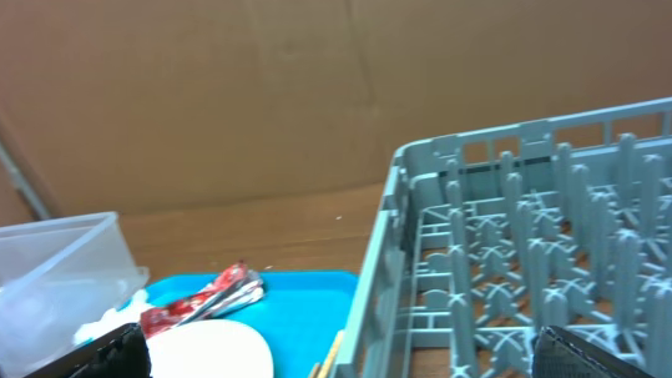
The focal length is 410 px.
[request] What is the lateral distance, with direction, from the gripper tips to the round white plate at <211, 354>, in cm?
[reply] left 11.7
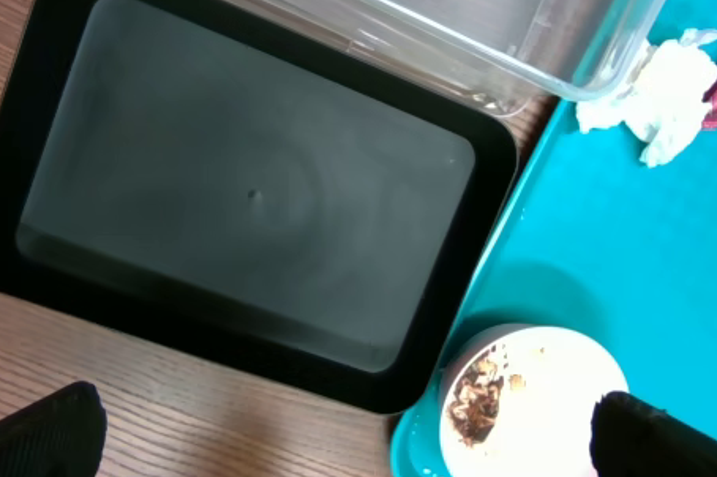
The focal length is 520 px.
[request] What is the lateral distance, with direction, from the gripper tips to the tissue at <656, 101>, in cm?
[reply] right 18.7
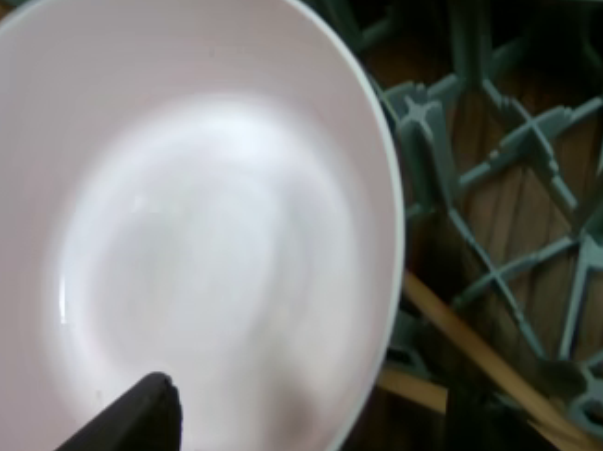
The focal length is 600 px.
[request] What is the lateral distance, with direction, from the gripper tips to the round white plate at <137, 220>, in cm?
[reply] left 4.8
